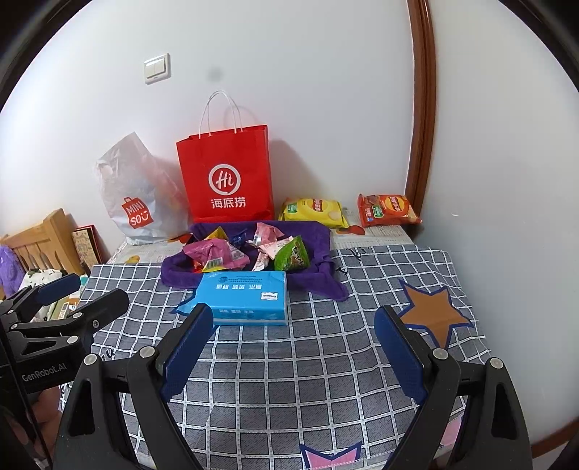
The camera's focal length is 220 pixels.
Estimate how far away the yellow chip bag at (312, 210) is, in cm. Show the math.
Real size: about 16.9 cm
Edges: (283, 207), (343, 215)
Size in the image = sqrt((343 - 283)^2 + (215 - 207)^2) = 61 px
Depth = focal length * real size / size in the image = 220 * 16.9 / 61 = 61.0 cm
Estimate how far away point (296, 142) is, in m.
0.60
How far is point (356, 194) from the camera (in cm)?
70.2
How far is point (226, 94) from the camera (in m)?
0.50
